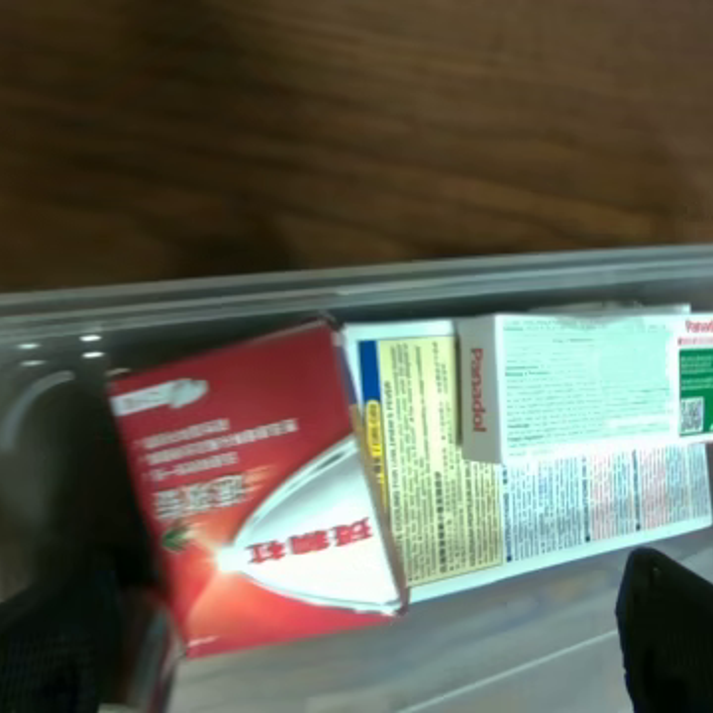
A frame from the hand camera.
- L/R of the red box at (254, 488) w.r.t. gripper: left
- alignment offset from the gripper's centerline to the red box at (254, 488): left: 2.7 centimetres, then down: 4.1 centimetres
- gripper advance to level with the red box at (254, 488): 7.6 centimetres
